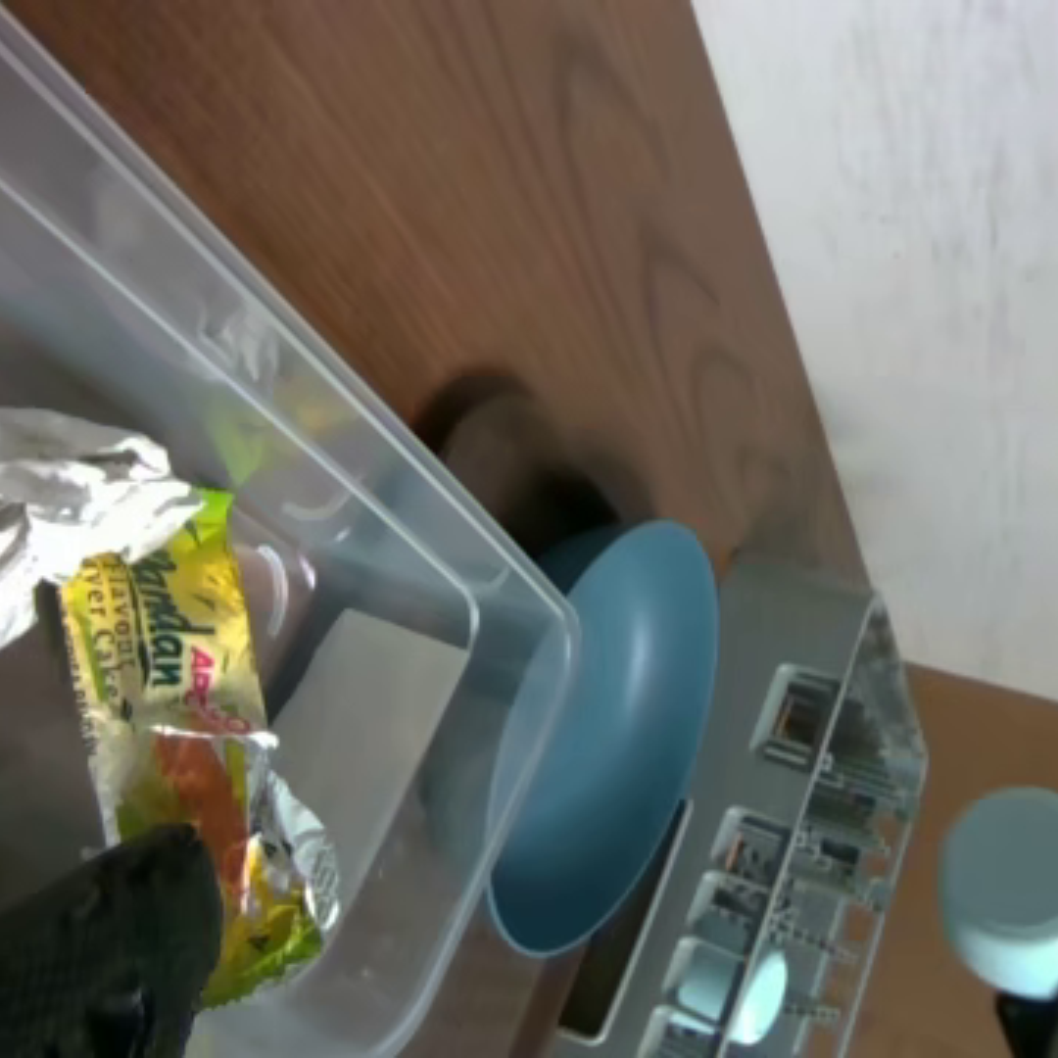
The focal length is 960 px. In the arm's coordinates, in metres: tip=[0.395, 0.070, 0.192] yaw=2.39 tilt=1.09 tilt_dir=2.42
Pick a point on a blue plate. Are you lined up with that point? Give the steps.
Blue plate: at (653, 659)
Going straight down, the gripper lands: left of the picture
Offset right in the picture ≈ 0.328 m
Offset up in the picture ≈ -0.207 m
Picture right, in the arm's axes = (cos(yaw), sin(yaw)) = (cos(2.39), sin(2.39)) = (-0.731, 0.683)
Picture up, in the arm's axes = (-sin(yaw), cos(yaw)) = (-0.683, -0.731)
Move = offset right · picture right + offset up · picture up = 0.328 · (-0.731, 0.683) + (-0.207) · (-0.683, -0.731) = (-0.098, 0.375) m
New position = tip + move = (0.395, 0.070) + (-0.098, 0.375) = (0.297, 0.445) m
Distance to move = √((-0.098)² + 0.375²) = 0.388 m
Lined up (within 0.02 m)? 0.388 ≥ 0.02, so no
